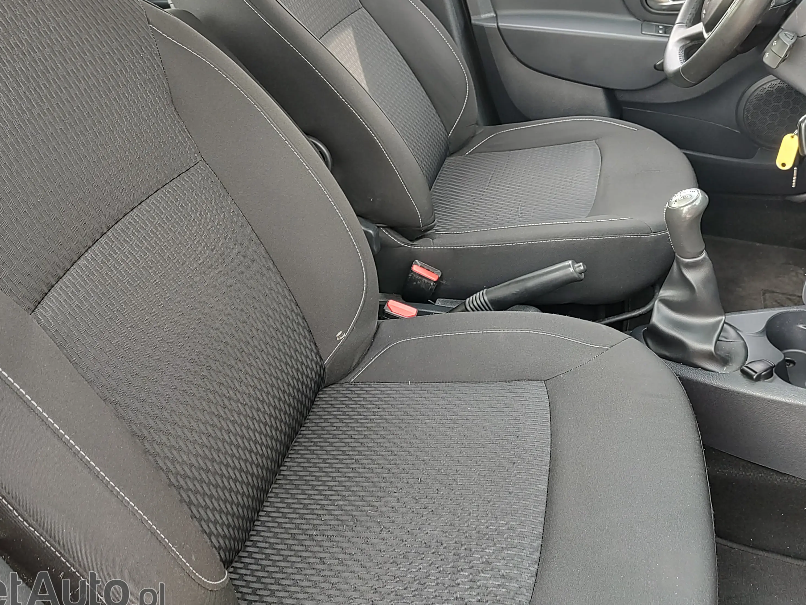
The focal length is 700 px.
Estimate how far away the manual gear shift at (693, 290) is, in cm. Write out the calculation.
Edges: (680, 190), (729, 371)
True size ≈ 26.3 cm
Size in pixels = √((729 − 680)² + (371 − 190)²) = 188 px
Distance = focal length × true size ÷ size in pixels = 700 × 26.3 ÷ 188 = 97.9 cm
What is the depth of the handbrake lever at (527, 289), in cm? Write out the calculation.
Edges: (451, 312), (585, 266)
True size ≈ 21.7 cm
Size in pixels = √((585 − 451)² + (312 − 266)²) = 142 px
Distance = focal length × true size ÷ size in pixels = 700 × 21.7 ÷ 142 = 107.0 cm
